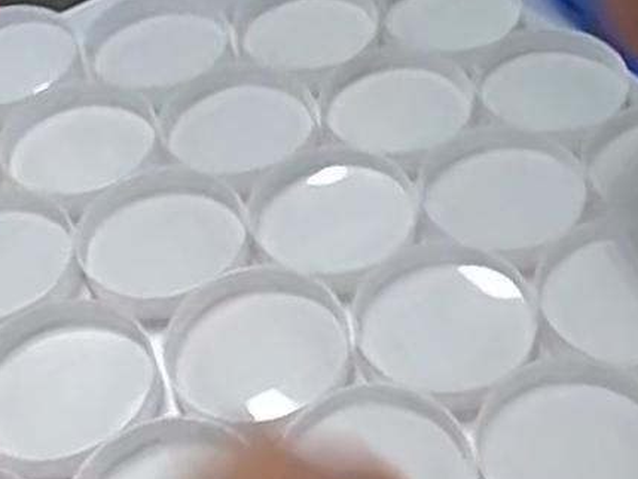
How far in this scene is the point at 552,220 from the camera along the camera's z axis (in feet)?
1.56

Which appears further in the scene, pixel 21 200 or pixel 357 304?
pixel 21 200

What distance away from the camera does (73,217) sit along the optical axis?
0.49m

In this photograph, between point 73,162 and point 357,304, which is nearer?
point 357,304

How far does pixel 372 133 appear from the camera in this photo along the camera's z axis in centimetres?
55.7

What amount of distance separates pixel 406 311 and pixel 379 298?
0.043 feet

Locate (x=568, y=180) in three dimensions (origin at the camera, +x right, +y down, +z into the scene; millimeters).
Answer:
(118, -28, 483)

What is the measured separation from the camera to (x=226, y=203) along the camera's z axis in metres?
0.49

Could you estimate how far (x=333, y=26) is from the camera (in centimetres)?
58.0

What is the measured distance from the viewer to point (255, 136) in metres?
0.53

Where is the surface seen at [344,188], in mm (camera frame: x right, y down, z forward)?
(12, -24, 492)

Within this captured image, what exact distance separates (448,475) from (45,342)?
0.18 meters

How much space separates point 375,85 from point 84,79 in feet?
0.51

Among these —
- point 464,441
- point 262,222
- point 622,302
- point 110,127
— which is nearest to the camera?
point 464,441

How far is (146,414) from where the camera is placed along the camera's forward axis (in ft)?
1.41

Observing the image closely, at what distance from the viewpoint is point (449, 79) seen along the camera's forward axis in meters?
0.54

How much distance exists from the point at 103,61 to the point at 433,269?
9.08 inches

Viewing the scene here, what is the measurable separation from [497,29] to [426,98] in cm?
5.8

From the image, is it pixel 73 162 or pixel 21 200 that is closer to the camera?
pixel 21 200

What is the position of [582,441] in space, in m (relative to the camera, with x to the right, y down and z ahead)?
(0.106, 0.081, 0.410)

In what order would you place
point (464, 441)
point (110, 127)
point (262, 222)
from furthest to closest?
point (110, 127) > point (262, 222) > point (464, 441)

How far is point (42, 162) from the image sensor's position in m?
0.56

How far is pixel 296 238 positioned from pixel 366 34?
0.15 meters
